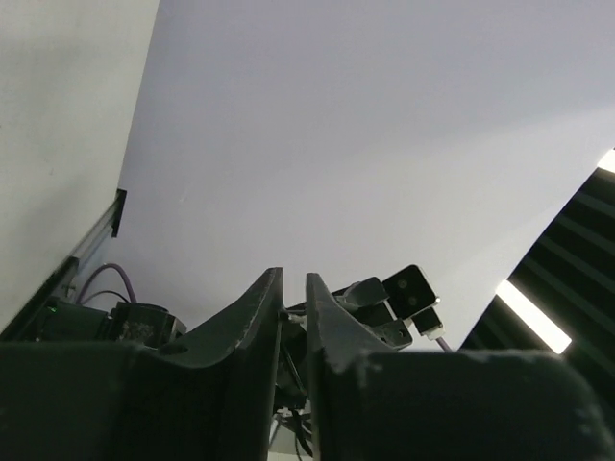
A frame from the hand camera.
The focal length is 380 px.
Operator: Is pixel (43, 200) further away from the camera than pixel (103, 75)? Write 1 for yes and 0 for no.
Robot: 0
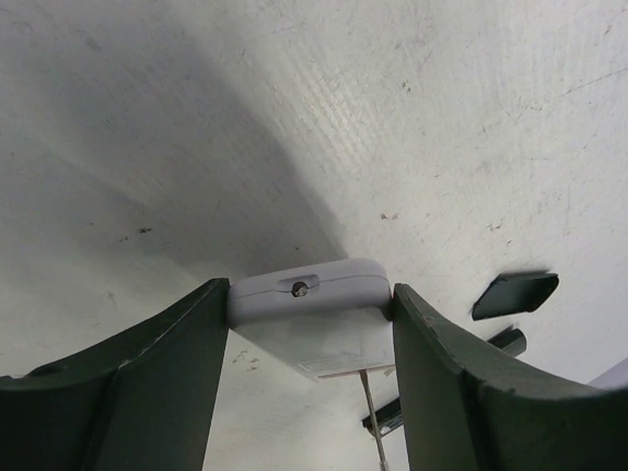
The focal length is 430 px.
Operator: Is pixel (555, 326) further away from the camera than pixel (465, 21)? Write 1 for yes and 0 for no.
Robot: 1
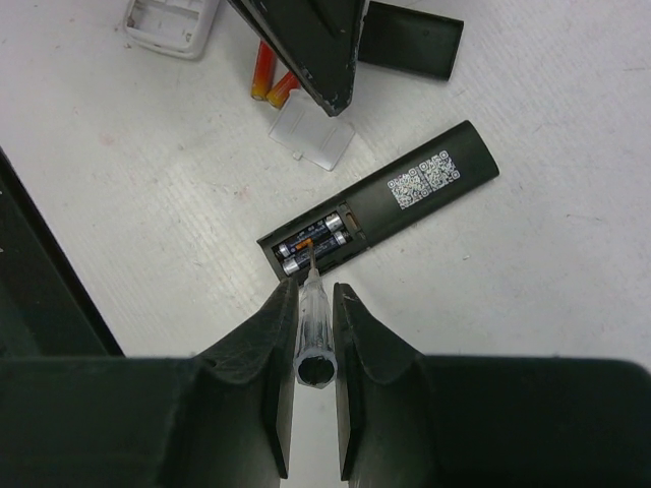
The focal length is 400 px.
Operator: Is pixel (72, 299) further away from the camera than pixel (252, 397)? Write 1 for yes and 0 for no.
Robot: 1
